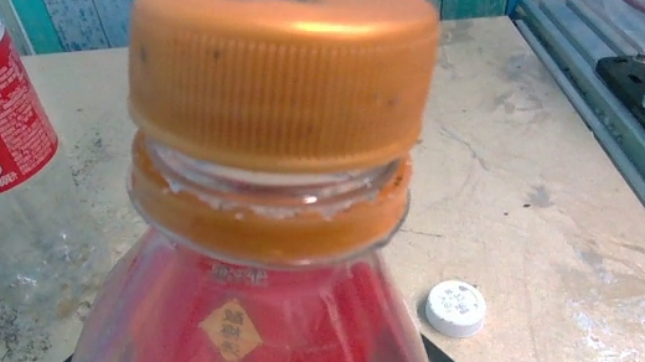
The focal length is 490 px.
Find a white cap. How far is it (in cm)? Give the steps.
Position in the image: (455, 303)
Edge pixels: (426, 308), (485, 308)
Size in pixels = 485 − 426 = 59 px
True size ≈ 3.0 cm
Distance = focal length × true size ÷ size in pixels = 490 × 3.0 ÷ 59 = 24.9 cm
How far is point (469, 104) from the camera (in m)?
0.431
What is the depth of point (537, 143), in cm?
37.5
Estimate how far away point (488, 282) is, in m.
0.281
